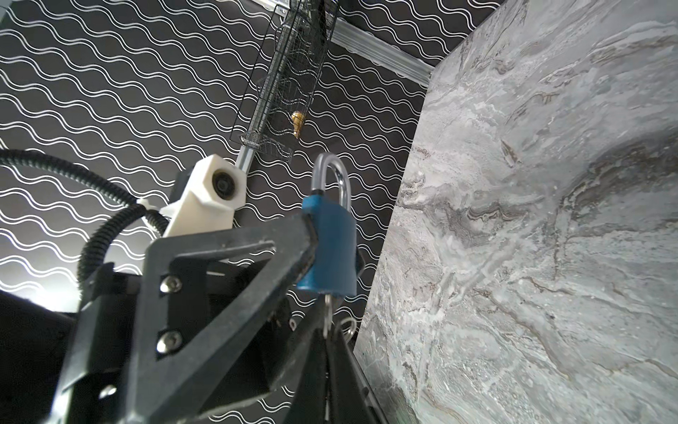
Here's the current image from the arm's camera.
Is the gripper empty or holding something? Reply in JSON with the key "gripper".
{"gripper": "holding something"}

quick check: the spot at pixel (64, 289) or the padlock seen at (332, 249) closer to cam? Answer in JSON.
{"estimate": "padlock seen at (332, 249)"}

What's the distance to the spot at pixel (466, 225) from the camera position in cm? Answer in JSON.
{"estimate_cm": 35.0}

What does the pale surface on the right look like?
It looks like grey and white veined marble.

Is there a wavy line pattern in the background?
Yes, the dark background has pale wavy lines across it.

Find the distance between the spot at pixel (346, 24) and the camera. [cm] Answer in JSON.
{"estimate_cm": 63.0}

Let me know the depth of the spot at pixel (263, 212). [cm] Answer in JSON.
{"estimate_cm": 59.6}

